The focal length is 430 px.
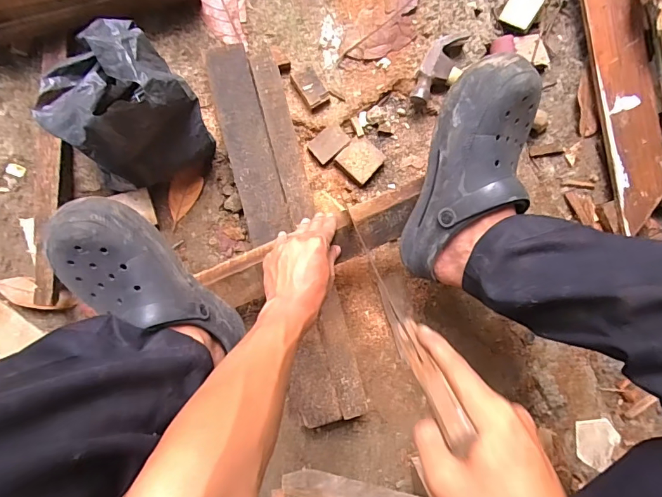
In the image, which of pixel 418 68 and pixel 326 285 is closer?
pixel 326 285

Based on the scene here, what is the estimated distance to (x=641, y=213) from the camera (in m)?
0.683

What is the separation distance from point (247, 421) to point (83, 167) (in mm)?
515

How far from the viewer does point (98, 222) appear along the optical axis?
44.7 centimetres

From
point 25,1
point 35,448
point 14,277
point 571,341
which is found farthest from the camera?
point 14,277

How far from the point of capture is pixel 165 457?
24.9 centimetres

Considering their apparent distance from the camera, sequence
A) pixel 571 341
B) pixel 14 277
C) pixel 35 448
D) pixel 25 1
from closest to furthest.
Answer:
pixel 35 448 → pixel 571 341 → pixel 25 1 → pixel 14 277

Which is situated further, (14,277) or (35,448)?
(14,277)

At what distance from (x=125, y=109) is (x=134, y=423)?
327 mm

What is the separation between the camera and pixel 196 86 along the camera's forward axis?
0.651 metres

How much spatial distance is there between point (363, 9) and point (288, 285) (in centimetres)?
48.0

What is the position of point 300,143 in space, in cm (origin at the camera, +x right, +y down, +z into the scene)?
(-4.8, -16.5, 67.6)

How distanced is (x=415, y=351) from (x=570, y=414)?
532 mm

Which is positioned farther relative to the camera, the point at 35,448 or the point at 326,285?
the point at 326,285

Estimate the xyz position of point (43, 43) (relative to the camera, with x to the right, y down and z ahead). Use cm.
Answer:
(-40.8, -29.1, 60.9)

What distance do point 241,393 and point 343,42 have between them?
22.52 inches

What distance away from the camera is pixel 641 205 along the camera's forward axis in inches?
26.83

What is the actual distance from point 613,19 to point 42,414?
0.890 metres

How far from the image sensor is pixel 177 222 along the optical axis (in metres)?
0.651

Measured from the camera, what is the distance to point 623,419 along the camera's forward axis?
717mm

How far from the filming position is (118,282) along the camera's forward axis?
47.0cm

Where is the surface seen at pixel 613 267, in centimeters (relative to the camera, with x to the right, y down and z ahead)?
(26.0, 1.8, 39.6)

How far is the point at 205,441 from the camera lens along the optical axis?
0.260m
